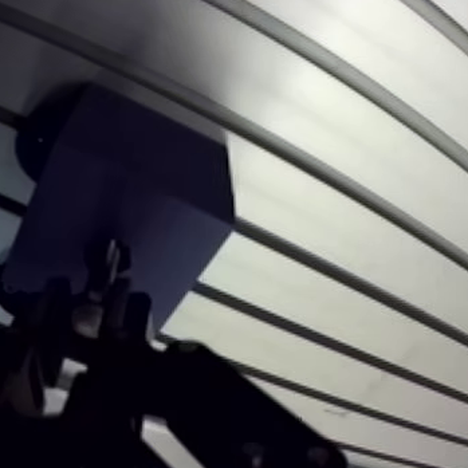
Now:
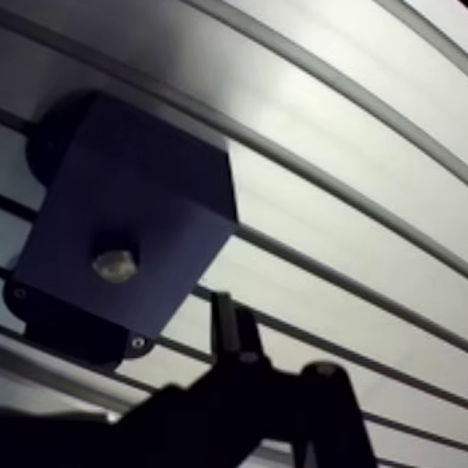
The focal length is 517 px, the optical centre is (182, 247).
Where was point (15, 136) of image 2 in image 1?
[4, 129]
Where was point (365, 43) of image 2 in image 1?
[369, 30]
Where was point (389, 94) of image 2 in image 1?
[395, 83]
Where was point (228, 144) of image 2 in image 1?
[226, 136]
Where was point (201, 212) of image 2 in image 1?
[194, 210]
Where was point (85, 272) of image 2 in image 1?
[76, 268]
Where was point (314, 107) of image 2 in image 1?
[315, 97]
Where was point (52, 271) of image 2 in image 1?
[40, 271]
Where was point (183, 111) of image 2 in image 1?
[177, 102]
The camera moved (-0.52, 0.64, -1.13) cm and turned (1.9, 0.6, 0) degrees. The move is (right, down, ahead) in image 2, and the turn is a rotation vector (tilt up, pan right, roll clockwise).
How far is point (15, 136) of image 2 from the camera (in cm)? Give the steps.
Same point in image 1: (4, 129)
Lens distortion: too large to triangulate
Depth by eye ≈ 26.0 cm
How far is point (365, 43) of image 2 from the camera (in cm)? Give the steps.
Same point in image 1: (369, 30)
Lens distortion: too large to triangulate
Depth by eye ≈ 22.8 cm
